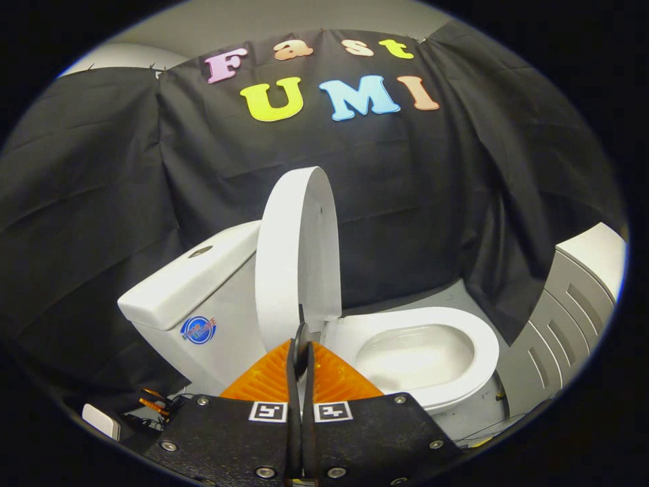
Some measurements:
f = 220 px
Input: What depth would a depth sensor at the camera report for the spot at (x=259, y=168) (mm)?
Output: 991 millimetres
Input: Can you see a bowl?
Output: yes
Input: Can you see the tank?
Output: yes
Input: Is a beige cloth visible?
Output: no
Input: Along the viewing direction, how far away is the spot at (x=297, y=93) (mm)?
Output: 928 millimetres
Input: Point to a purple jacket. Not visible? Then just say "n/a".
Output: n/a
